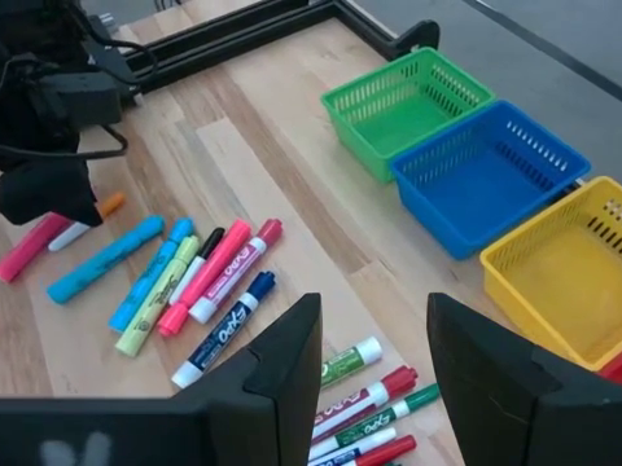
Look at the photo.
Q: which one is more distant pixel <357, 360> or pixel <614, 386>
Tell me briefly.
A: Pixel <357, 360>, by depth.
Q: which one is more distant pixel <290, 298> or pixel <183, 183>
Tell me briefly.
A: Pixel <183, 183>, by depth.
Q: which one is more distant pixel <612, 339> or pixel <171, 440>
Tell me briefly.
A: Pixel <612, 339>, by depth.
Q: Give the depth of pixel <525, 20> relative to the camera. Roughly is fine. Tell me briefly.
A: Around 202 cm.
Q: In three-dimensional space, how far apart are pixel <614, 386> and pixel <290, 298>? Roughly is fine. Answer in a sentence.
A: The distance is about 34 cm.
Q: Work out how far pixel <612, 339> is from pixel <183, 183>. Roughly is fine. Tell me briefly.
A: About 44 cm.
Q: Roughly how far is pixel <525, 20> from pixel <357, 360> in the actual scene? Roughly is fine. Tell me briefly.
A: Around 229 cm.
